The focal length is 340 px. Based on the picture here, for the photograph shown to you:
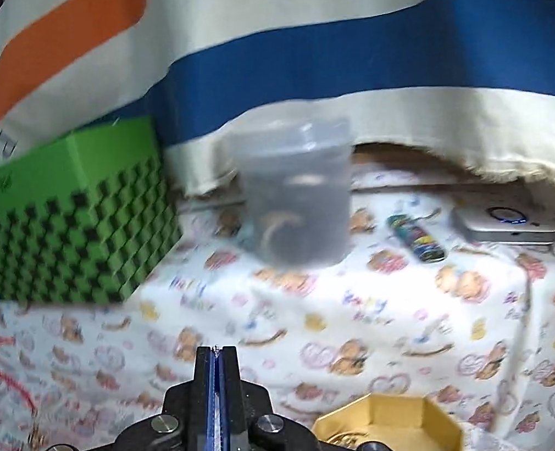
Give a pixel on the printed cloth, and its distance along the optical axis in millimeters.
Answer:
(379, 338), 232 millimeters

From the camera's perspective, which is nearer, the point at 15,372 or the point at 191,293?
the point at 191,293

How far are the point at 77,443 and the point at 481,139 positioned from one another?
16.53 inches

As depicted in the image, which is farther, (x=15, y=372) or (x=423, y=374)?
(x=15, y=372)

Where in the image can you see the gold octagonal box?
(396, 419)

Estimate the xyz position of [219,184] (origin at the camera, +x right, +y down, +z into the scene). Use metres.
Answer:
(-0.047, -0.034, 0.273)

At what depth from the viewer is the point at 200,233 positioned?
344 mm

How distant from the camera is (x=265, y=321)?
0.24m

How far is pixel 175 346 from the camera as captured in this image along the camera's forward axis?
0.26 meters

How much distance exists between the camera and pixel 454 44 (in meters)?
0.17

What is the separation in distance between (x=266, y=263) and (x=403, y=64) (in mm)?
197

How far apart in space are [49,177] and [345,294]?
222 mm

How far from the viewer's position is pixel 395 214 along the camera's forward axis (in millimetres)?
304

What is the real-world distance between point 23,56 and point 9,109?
0.191ft

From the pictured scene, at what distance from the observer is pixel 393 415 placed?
9.42 inches

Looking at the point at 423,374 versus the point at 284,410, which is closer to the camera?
the point at 423,374

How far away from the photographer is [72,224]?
0.684 ft

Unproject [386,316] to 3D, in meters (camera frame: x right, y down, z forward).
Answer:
(0.078, 0.061, 0.221)

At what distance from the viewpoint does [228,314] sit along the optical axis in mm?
246
